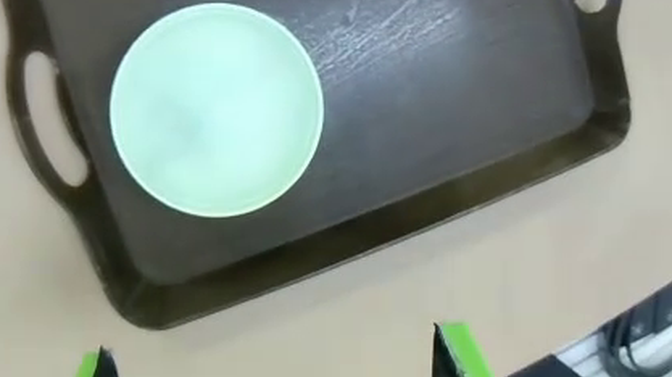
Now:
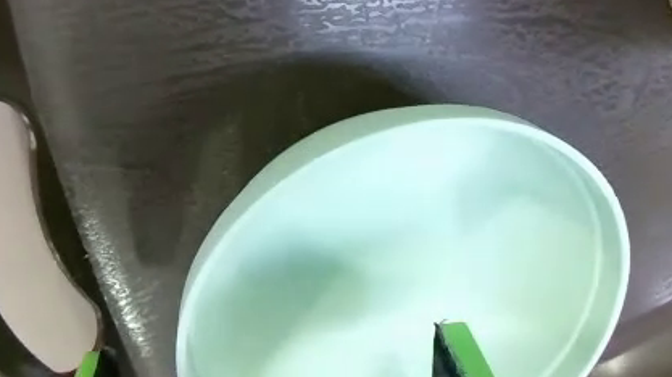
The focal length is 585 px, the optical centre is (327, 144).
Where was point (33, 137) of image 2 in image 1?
[57, 69]
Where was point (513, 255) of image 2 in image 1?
[284, 95]
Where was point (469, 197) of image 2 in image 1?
[249, 64]
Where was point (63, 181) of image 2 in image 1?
[70, 88]
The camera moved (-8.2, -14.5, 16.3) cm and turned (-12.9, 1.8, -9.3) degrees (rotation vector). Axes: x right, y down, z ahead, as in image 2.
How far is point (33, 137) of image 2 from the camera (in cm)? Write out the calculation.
In image 1: (57, 69)
Lens distortion: too large to triangulate
Depth ≈ 14.6 cm
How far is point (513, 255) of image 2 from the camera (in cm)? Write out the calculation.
In image 1: (284, 95)
Lens distortion: too large to triangulate
Depth ≈ 17.2 cm
